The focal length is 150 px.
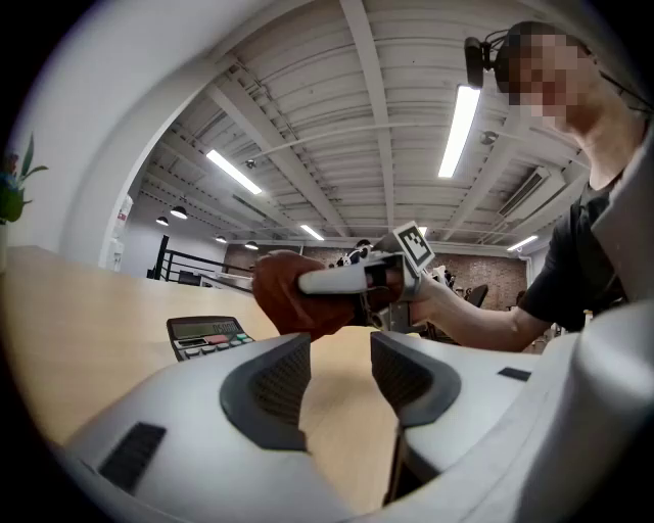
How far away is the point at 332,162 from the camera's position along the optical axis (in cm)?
256.9

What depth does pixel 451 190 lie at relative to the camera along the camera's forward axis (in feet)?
8.72

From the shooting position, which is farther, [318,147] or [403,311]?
[318,147]

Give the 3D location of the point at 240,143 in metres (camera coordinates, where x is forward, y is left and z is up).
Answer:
(2.091, 1.749, 2.014)

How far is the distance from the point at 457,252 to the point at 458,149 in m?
4.67

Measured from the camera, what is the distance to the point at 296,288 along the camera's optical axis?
0.509 feet

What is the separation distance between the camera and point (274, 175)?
9.846 ft

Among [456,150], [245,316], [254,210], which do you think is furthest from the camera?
[254,210]

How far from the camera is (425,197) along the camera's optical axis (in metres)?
3.11

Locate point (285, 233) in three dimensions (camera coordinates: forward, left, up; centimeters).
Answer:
(548.6, 197.5, 85.4)

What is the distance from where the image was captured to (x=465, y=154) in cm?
173.5

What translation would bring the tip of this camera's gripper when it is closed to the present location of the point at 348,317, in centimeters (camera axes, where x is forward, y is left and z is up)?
(6.6, -0.4, -2.0)

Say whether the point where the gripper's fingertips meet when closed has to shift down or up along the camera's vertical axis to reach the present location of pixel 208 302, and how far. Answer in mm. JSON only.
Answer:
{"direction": "down", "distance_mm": 108}

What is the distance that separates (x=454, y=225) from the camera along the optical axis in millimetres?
3591

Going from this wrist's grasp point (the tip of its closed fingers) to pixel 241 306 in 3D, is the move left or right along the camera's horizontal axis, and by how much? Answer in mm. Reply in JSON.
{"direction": "left", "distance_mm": 379}

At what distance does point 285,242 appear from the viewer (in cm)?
555.1

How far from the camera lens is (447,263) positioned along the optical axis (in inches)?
189.45

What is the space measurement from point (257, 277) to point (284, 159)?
270.7 cm

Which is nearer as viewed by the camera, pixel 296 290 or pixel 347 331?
pixel 296 290

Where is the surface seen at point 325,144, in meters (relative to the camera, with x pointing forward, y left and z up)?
(2.158, 0.219, 1.812)

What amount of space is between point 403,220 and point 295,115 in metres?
3.84

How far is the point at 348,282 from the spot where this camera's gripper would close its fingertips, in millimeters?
58

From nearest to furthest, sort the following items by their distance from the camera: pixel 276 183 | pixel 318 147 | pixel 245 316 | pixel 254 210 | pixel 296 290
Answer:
pixel 296 290
pixel 245 316
pixel 318 147
pixel 276 183
pixel 254 210

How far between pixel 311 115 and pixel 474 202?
3342mm

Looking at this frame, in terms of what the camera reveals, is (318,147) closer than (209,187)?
Yes

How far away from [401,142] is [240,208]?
4.98 meters

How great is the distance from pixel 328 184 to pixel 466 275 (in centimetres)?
550.0
